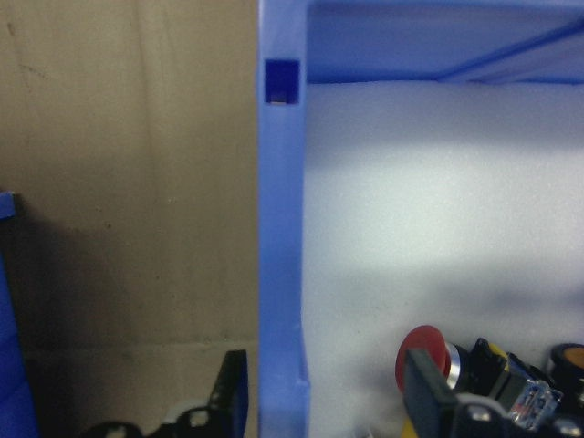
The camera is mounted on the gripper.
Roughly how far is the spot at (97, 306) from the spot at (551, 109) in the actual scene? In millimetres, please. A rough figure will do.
278 millimetres
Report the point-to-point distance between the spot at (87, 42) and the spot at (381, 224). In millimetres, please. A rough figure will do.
185 millimetres
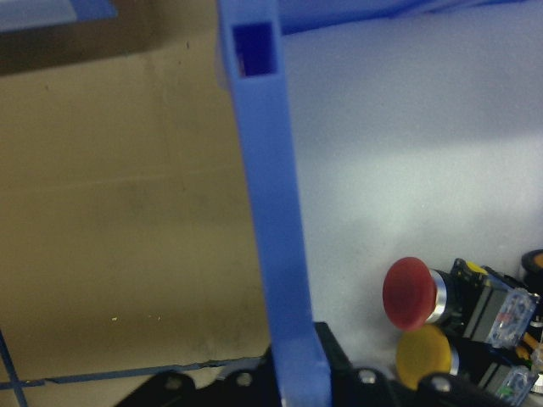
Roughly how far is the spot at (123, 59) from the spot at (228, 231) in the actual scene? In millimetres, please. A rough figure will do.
196 millimetres
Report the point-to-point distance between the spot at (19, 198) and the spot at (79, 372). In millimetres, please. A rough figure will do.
215 millimetres
